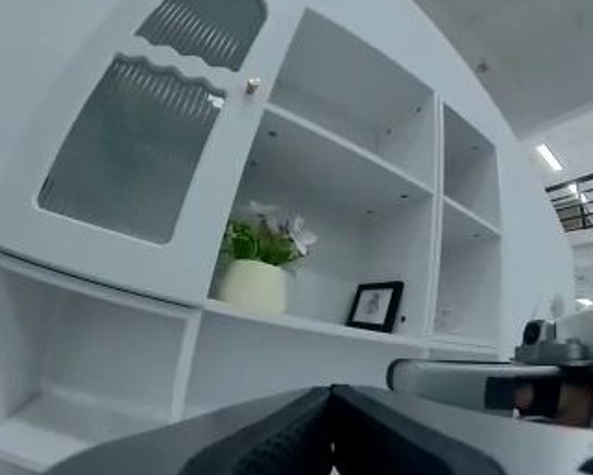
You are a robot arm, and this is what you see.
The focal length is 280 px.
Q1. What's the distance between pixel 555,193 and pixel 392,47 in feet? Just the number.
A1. 13.6

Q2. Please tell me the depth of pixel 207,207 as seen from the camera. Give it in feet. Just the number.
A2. 1.2

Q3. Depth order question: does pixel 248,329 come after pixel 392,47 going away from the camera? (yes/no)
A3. no

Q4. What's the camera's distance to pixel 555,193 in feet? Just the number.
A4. 10.6

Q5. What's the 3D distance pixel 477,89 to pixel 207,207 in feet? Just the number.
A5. 5.6

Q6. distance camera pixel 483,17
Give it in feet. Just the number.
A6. 8.4

